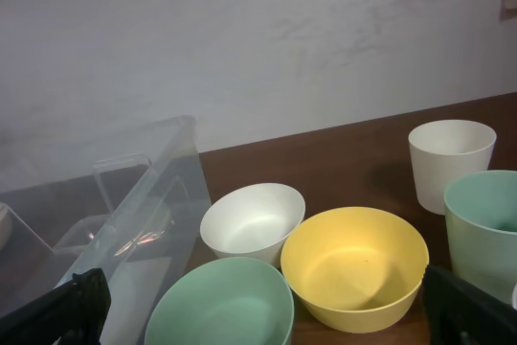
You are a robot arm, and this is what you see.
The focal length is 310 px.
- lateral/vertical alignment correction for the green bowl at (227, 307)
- Left 3.0 centimeters, down 17.0 centimeters.
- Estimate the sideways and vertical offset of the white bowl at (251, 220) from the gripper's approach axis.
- Left 1.0 centimeters, down 15.5 centimeters.
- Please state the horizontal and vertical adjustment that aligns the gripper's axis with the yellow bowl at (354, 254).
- Right 9.8 centimeters, down 13.7 centimeters.
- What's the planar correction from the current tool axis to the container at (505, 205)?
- Right 20.6 centimeters, down 6.1 centimeters.
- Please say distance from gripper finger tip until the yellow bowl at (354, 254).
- 24.8 centimeters.
